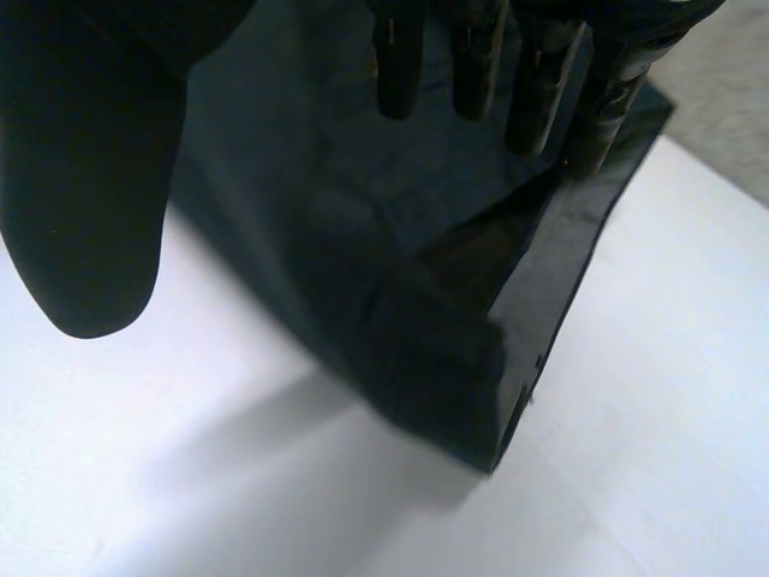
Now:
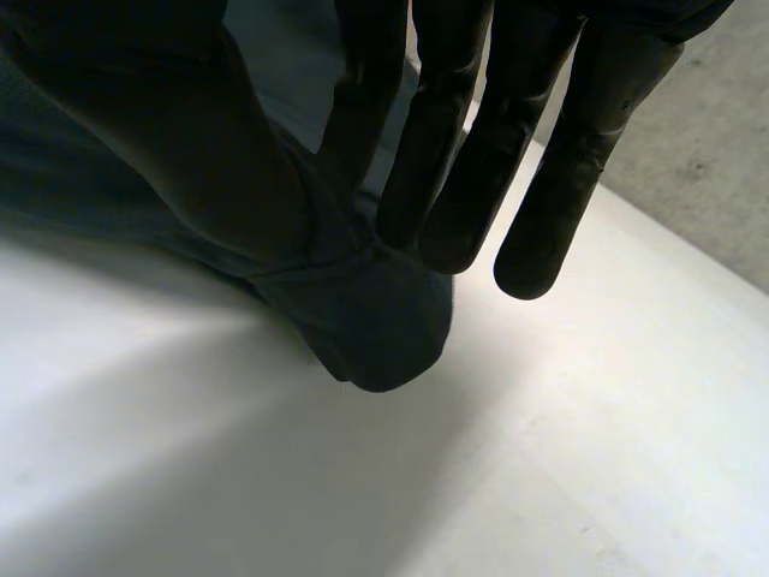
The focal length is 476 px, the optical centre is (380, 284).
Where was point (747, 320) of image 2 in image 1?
out of view
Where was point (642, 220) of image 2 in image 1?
[717, 187]
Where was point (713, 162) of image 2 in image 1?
out of view
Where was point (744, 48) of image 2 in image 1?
out of view
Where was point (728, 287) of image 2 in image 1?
out of view
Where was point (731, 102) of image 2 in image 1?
out of view
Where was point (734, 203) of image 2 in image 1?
out of view
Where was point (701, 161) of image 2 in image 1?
out of view
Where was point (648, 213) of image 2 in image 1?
[727, 176]
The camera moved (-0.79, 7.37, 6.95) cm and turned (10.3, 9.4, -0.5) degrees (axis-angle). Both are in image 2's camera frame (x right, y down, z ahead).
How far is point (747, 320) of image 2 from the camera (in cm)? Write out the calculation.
Match in image 1: out of view, so can't triangulate
Depth ≈ 43.2 cm
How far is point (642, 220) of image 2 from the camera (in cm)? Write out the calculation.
Match in image 1: (717, 187)
Lens distortion: small
With the camera's turn undone = (717, 187) rotated by (-10.3, -9.4, 0.5) degrees = (607, 281)
Parallax in y = 281 - 220 = 61 px
Pixels from centre = 281 - 284 = -3 px
Depth = (focal length * move down - pixels from centre * move ahead) / parallax = (476 * 7.37 - (-3) * 6.95) / 61 = (3508.12 - (-20.85)) / 61 = 3528.97 / 61 = 57.9 cm
